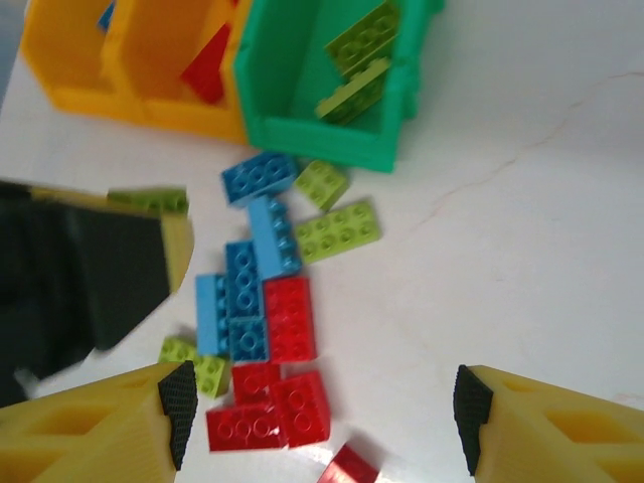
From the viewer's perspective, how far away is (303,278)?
306 millimetres

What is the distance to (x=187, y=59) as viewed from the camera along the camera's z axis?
0.381 m

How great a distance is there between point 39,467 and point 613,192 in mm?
317

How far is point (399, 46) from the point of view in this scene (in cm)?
23.8

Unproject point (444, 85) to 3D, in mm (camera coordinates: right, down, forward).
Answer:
(96, -122, 305)

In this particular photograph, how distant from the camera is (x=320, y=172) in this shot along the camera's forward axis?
12.22 inches

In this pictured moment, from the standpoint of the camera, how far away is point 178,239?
17.2 cm

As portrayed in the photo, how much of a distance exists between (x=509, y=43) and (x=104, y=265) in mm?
309

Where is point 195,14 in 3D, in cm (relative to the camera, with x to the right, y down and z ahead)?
(-12.0, -21.8, 37.7)

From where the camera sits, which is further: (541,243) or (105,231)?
(541,243)

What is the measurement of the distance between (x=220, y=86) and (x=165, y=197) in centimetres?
20.5

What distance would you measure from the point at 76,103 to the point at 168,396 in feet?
1.333

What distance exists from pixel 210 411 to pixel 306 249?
0.150 metres

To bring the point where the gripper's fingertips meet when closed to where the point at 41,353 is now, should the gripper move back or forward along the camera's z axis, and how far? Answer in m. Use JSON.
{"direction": "forward", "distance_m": 0.027}

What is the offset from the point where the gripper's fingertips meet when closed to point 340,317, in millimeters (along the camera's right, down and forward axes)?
(15, 26, 216)

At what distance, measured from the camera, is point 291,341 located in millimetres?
301

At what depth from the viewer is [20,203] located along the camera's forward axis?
125 millimetres

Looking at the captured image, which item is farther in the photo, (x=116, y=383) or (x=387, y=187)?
(x=387, y=187)

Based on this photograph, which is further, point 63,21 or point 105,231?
point 63,21

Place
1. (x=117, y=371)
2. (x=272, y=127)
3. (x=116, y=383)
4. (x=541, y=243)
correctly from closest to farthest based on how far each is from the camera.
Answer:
(x=116, y=383), (x=541, y=243), (x=272, y=127), (x=117, y=371)

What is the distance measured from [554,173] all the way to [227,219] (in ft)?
0.854

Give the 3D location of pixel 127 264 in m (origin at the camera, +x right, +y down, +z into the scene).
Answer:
(-0.074, 0.009, 0.152)

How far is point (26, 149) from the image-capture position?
457mm

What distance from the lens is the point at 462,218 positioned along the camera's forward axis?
28.9cm

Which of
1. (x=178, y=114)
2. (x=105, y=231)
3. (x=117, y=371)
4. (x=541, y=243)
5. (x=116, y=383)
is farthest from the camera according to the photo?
(x=117, y=371)

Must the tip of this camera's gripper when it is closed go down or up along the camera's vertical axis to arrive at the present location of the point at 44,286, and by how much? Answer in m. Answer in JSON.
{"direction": "up", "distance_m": 0.018}

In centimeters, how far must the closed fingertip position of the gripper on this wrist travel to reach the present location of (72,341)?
10.8
